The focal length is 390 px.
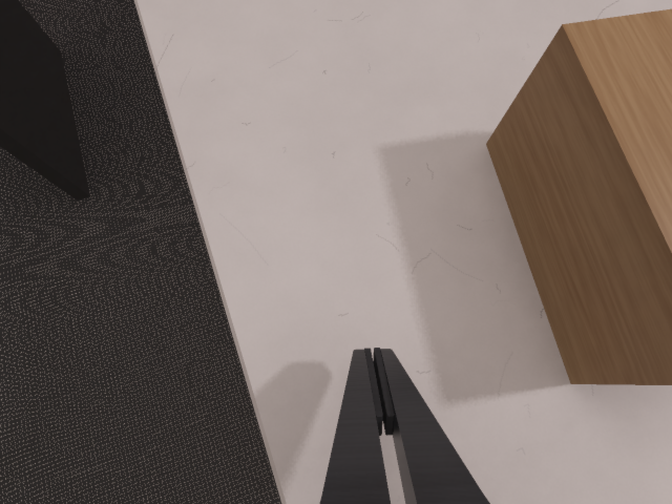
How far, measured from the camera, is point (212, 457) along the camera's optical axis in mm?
938

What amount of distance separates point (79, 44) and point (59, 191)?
571 millimetres

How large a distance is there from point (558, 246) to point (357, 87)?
130mm

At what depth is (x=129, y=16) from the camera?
1.39m

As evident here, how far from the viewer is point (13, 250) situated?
1104 millimetres

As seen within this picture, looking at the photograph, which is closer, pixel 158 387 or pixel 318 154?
pixel 318 154

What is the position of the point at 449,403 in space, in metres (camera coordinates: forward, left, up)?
(0.161, -0.047, -0.063)

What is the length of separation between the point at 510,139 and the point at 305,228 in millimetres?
103

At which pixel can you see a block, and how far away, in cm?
[597,194], 13.0 cm

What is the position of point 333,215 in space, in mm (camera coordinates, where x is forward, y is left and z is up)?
(187, 1, 18)

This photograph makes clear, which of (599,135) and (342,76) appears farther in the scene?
(342,76)

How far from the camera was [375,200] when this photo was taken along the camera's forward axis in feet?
0.62

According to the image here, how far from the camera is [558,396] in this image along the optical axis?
16.2cm

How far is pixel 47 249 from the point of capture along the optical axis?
1.10m

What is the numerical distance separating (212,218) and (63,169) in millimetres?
1123

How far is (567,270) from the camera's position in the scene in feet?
0.50

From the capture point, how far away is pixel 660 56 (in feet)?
0.42

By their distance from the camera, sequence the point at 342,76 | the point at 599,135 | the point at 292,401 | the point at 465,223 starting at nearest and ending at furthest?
the point at 599,135 → the point at 292,401 → the point at 465,223 → the point at 342,76
